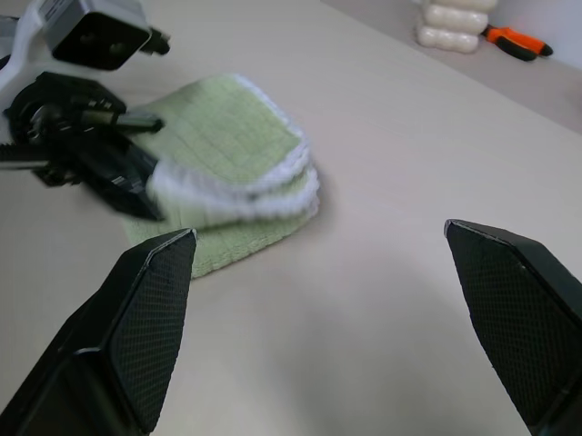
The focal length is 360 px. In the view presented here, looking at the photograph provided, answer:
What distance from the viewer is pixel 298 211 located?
0.24m

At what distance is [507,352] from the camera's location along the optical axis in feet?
0.24

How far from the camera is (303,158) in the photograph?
250 millimetres

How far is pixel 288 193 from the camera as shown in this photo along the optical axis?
0.24 meters

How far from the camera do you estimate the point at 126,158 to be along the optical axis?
20.2 cm

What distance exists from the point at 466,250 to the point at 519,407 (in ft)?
0.12

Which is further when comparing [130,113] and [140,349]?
[130,113]

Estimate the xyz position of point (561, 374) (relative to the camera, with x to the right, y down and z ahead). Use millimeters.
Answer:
(47, 27, 60)

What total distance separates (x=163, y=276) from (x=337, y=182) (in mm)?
223

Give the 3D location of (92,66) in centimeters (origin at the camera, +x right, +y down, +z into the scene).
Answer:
(-11.6, -9.1, 21.1)

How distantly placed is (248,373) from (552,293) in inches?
5.81

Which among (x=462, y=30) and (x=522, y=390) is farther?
(x=462, y=30)

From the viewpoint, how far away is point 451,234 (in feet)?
0.33

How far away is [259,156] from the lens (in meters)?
0.26

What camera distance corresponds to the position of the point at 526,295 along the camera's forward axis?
6.8 cm

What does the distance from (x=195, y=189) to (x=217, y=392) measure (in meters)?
0.11

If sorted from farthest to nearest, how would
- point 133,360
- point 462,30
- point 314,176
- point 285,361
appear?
point 462,30 > point 314,176 > point 285,361 > point 133,360

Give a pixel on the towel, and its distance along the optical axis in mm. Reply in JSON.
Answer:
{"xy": [226, 172], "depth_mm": 255}
